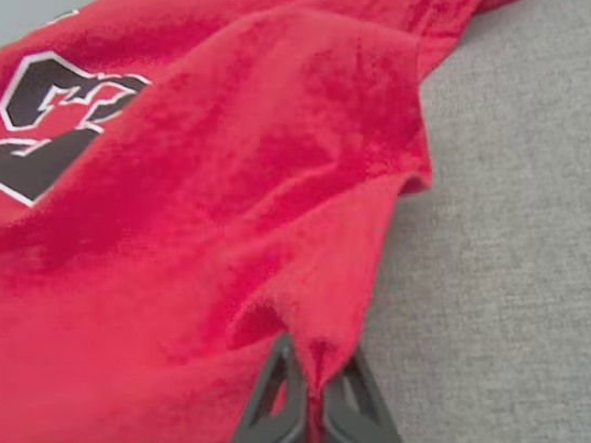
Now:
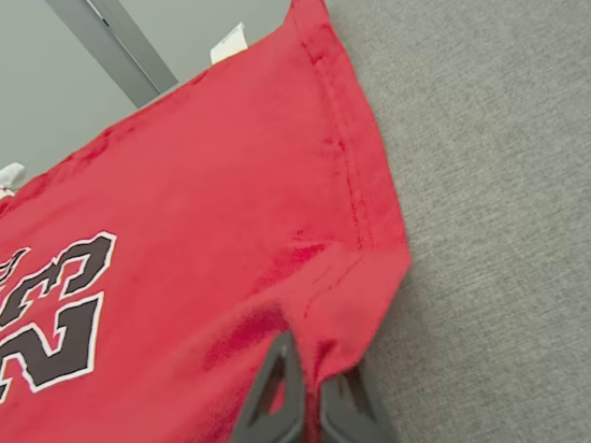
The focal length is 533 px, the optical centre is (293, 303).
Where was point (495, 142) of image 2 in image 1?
out of view
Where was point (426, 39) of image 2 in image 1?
out of view
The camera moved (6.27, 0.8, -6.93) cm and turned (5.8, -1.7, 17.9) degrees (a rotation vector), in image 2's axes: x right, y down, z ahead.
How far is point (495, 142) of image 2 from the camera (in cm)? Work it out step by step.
In image 1: out of view, so can't triangulate
Depth by eye ≈ 18.7 cm
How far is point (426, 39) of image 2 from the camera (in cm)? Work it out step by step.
In image 1: out of view, so can't triangulate
Depth by eye ≈ 24.8 cm
